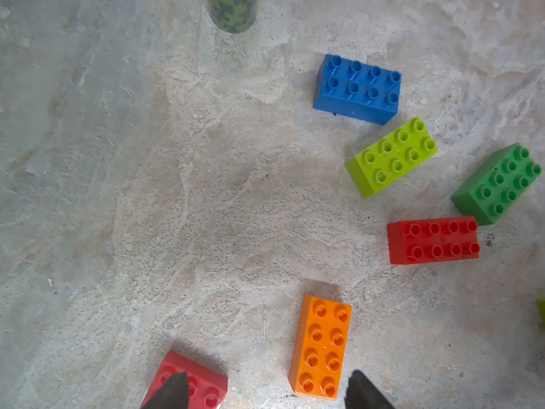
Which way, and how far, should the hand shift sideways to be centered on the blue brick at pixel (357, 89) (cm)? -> Right by 7 cm
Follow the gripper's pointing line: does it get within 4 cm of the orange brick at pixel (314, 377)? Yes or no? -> No
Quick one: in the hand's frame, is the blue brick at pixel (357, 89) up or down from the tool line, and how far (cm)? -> Up by 9 cm
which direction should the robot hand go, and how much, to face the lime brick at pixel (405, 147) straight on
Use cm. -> Right by 11 cm, up by 6 cm
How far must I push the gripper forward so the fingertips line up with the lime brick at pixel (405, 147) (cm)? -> 14 cm
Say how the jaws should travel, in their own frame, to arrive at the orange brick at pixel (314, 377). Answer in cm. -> Right by 3 cm, down by 7 cm, forward by 5 cm
